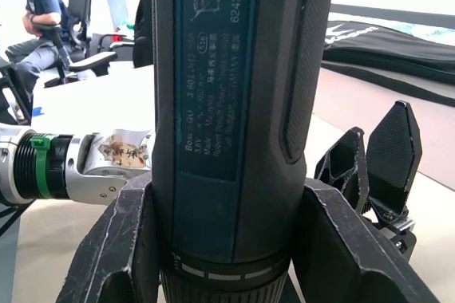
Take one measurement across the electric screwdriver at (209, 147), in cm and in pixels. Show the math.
Actual size ≈ 3.2 cm
Edges: (154, 147), (303, 147)
Apparent size = 303 - 154 = 149 px
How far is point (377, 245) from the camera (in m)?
0.060
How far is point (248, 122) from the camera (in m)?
0.061
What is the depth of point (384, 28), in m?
0.719
